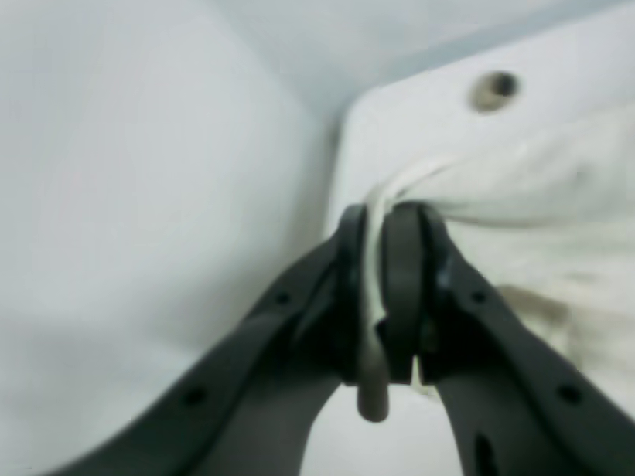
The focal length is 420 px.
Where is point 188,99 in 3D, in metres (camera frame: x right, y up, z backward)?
(-0.133, 0.147, -0.483)

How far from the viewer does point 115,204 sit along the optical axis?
41.4 centimetres

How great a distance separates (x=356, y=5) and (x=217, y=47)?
166mm

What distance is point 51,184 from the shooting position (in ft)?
1.248

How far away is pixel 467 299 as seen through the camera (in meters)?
0.080

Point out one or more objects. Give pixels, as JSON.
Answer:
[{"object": "T-shirt", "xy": [619, 207]}]

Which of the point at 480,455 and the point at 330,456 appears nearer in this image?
the point at 480,455

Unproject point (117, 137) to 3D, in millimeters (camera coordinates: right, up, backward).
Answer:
(-178, 91, -423)

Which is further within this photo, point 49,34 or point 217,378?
point 49,34

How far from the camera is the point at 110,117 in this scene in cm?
42.1

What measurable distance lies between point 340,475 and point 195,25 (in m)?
0.504

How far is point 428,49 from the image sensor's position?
52.5cm

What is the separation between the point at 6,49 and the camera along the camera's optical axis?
369 millimetres

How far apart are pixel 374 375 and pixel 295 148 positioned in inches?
20.37

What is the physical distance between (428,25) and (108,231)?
413 millimetres

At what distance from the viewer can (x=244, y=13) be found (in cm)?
51.6

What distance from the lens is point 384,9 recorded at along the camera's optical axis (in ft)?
1.578

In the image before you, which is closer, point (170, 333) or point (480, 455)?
point (480, 455)
